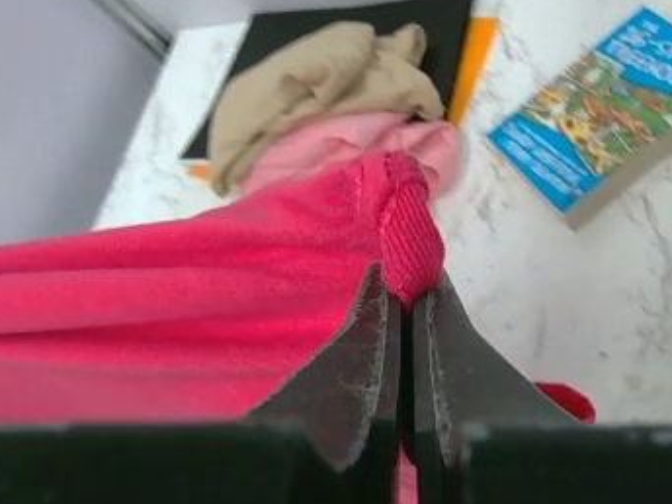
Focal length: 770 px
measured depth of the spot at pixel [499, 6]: 80.4 centimeters
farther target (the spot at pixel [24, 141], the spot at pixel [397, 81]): the spot at pixel [24, 141]
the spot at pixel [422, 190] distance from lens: 13.5 centimeters
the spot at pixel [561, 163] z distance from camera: 65.5 centimeters
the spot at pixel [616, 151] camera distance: 63.2 centimeters
